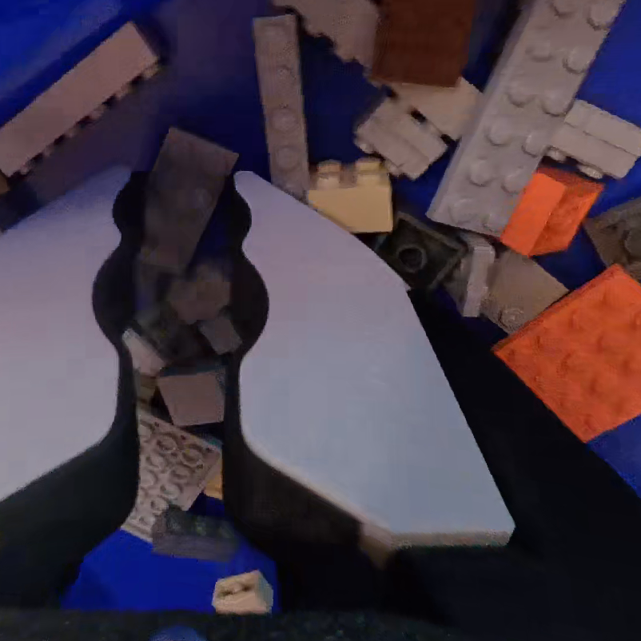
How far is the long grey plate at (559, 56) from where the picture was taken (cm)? Roughly 12 cm.
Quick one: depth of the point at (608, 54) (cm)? Roughly 13 cm.
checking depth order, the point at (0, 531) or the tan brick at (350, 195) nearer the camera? The point at (0, 531).
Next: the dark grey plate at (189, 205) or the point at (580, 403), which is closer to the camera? The dark grey plate at (189, 205).
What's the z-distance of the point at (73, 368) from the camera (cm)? Roughly 8 cm.
